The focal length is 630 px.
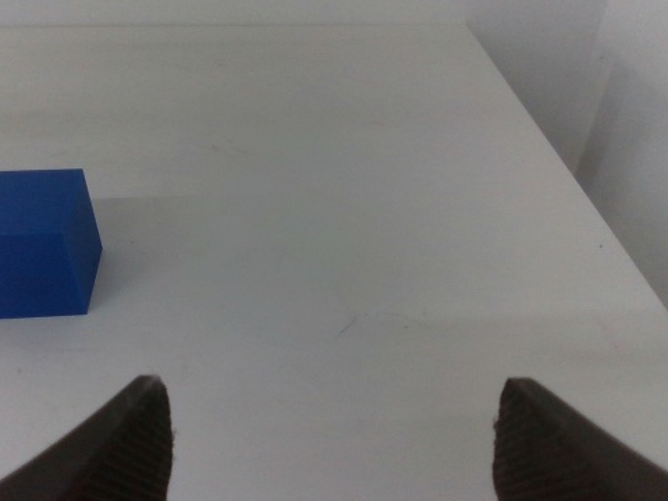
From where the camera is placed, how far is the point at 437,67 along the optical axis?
543mm

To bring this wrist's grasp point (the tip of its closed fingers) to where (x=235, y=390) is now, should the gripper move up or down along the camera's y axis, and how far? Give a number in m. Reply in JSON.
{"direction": "down", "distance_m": 0.029}

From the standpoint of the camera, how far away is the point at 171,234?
0.351 m

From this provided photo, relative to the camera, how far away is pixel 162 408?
10.8 centimetres

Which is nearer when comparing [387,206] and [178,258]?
[178,258]

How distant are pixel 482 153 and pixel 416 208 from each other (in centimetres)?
8.4

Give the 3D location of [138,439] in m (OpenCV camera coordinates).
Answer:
(-0.030, 0.029, 0.097)

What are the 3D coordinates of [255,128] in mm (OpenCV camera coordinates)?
(-56, -87, 446)

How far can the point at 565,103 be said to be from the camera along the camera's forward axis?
700mm

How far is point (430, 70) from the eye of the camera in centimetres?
53.8

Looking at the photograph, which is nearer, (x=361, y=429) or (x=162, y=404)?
(x=162, y=404)

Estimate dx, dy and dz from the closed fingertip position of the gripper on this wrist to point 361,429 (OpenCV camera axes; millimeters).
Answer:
(10, 42, 140)

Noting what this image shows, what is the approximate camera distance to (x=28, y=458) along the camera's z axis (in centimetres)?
24.0

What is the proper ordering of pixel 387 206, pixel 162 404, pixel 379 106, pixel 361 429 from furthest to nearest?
pixel 379 106 > pixel 387 206 > pixel 361 429 > pixel 162 404

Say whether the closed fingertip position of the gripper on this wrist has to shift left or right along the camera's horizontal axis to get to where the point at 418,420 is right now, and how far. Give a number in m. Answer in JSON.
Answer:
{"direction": "right", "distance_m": 0.034}

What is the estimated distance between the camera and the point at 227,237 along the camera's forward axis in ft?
1.152

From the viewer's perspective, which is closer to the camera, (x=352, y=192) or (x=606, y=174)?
(x=352, y=192)

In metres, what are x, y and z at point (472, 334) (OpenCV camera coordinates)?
(0.066, 0.040, 0.304)

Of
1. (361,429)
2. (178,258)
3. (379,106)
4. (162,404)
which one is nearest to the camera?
(162,404)

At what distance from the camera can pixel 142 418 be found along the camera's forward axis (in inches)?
3.86

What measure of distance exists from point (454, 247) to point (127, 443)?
28.2 cm

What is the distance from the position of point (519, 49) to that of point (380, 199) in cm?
35.4

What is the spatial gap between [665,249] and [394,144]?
0.264 m

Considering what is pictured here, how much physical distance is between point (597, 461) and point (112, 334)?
249 millimetres

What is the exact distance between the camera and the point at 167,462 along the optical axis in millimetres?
113

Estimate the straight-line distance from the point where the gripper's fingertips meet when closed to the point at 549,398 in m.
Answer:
0.037

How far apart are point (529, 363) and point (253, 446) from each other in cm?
13.0
